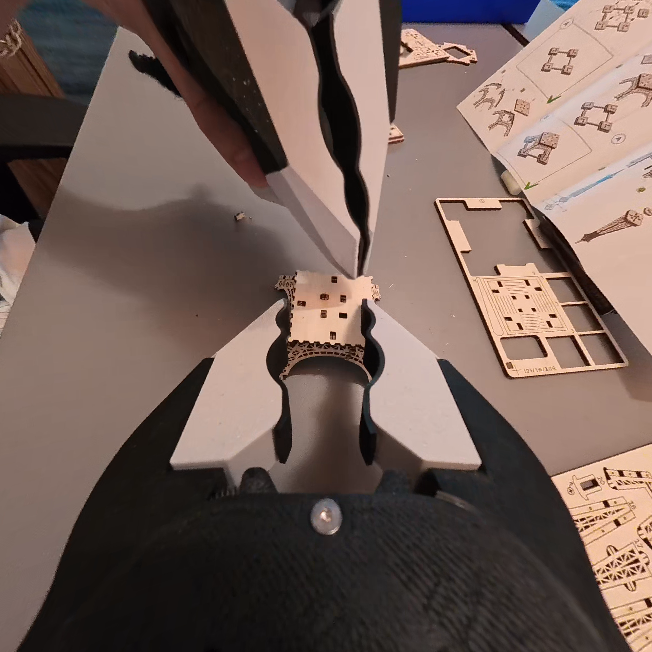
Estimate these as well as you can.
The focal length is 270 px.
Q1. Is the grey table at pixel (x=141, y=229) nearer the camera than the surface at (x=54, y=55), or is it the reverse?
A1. grey table at pixel (x=141, y=229)

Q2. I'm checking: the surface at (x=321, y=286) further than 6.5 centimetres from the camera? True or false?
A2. True.

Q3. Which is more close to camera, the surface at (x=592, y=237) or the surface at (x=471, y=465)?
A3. surface at (x=471, y=465)

